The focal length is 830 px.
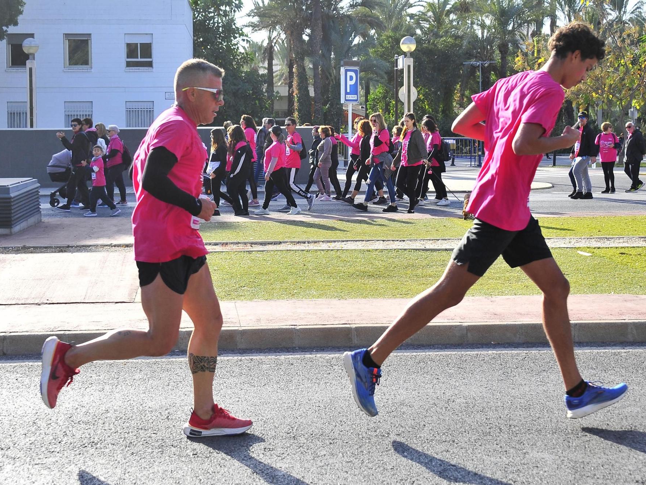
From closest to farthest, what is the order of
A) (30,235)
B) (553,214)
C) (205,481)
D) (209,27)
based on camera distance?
1. (205,481)
2. (30,235)
3. (553,214)
4. (209,27)

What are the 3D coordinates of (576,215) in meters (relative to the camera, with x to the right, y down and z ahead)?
(4.45, -0.48, 14.66)

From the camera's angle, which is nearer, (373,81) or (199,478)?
(199,478)

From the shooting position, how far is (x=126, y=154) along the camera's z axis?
16.5 m

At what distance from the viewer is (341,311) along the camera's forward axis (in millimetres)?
6763

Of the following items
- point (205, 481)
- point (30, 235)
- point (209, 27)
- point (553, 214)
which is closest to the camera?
point (205, 481)

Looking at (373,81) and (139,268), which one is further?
(373,81)

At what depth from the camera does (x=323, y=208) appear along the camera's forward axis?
54.2ft

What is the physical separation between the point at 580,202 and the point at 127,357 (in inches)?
595

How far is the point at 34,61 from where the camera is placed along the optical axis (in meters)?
25.2

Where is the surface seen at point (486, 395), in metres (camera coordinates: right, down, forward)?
(0.95, 0.89, 4.86)

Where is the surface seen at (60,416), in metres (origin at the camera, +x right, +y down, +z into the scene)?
(-1.42, 0.94, 4.50)

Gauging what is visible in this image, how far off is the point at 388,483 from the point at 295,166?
12726mm

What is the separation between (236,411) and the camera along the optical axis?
460 cm

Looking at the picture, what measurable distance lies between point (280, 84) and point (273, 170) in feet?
195

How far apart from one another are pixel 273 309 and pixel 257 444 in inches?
110

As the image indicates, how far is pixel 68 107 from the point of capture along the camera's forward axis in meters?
39.8

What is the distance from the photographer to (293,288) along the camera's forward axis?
313 inches

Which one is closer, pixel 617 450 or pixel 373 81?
pixel 617 450

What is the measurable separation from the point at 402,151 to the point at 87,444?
462 inches

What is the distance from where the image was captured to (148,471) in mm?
3720

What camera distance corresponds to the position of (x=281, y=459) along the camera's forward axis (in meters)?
3.87

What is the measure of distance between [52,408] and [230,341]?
2061mm
